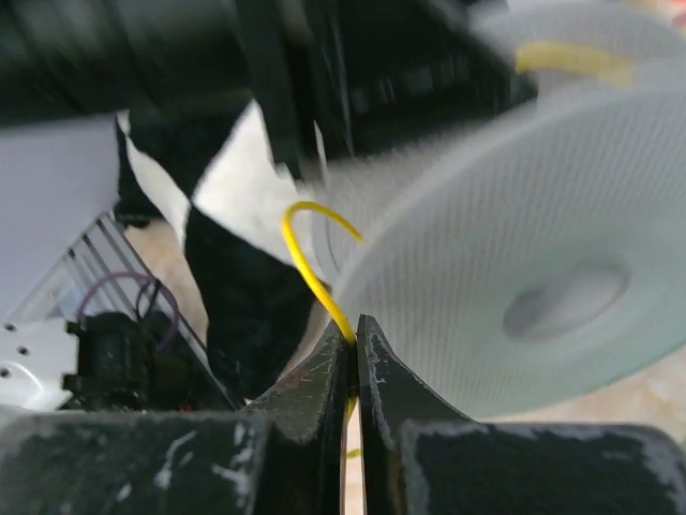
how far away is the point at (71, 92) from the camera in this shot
roughly 5.4in
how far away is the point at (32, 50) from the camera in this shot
roughly 5.1in
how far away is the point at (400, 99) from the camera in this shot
roughly 6.1in
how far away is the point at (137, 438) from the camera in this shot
roughly 1.3in
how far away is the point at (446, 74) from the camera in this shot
roughly 6.1in
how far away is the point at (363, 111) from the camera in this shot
roughly 6.0in
